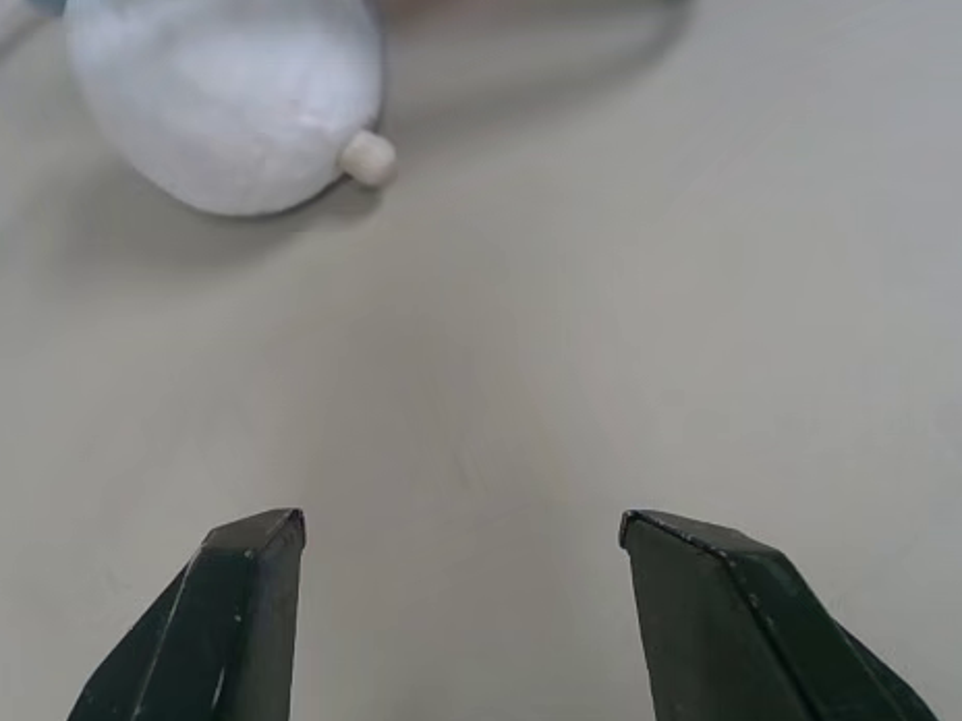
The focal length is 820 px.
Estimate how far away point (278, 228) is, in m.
0.231
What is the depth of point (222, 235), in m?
0.236
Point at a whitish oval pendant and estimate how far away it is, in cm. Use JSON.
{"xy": [233, 71], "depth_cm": 19.8}
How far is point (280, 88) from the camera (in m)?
0.202
